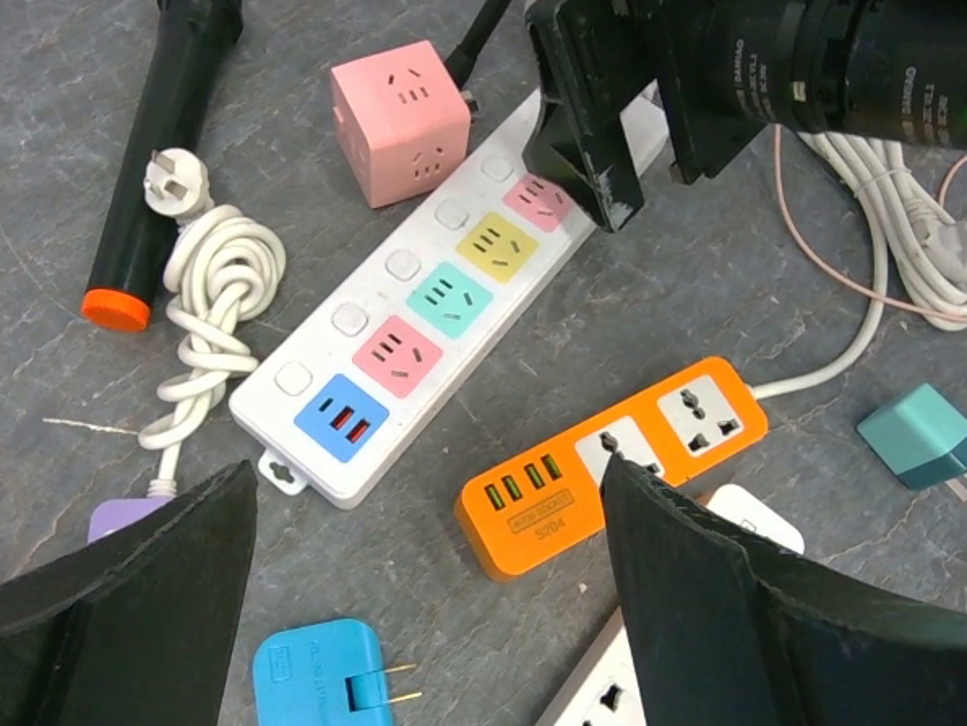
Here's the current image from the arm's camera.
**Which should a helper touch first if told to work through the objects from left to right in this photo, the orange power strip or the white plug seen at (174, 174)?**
the white plug

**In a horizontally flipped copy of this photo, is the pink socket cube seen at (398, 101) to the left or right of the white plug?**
left

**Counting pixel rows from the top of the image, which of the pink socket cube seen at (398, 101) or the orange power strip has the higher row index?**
the orange power strip

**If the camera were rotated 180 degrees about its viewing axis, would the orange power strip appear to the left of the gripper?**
yes

